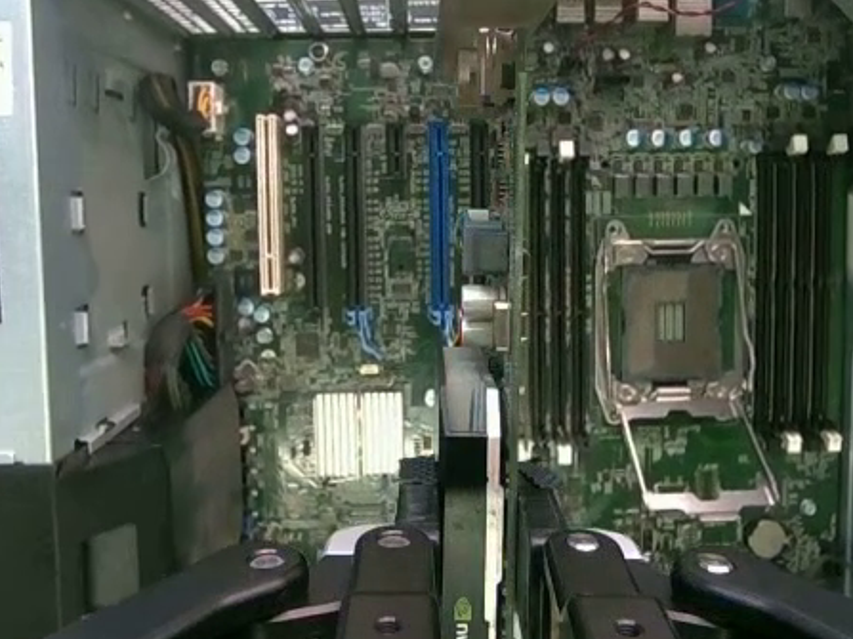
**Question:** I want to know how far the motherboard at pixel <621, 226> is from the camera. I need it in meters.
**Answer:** 0.375 m

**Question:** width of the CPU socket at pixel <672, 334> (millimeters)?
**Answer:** 78 mm

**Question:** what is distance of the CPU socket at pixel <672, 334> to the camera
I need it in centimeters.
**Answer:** 37.9 cm

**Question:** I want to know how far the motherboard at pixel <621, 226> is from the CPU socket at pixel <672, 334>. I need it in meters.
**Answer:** 0.061 m

